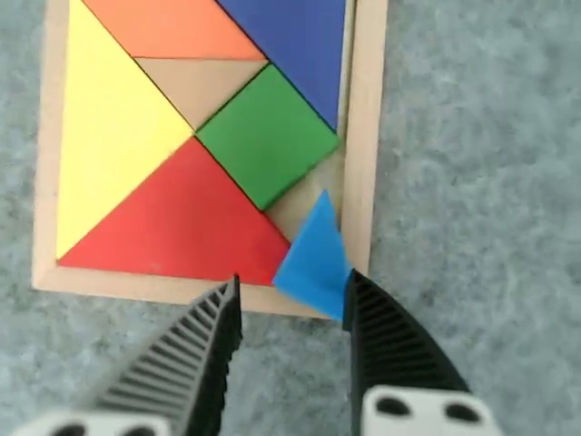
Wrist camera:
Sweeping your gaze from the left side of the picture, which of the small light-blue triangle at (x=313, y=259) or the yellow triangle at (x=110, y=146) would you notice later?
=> the small light-blue triangle
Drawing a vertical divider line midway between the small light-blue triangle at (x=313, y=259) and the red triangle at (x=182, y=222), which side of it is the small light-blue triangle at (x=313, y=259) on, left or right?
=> right
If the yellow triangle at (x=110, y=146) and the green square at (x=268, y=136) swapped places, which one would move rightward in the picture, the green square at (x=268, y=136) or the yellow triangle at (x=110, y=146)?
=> the yellow triangle
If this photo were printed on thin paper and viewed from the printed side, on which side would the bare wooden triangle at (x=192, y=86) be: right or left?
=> left
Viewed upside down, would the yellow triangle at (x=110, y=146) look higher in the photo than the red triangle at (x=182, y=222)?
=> no
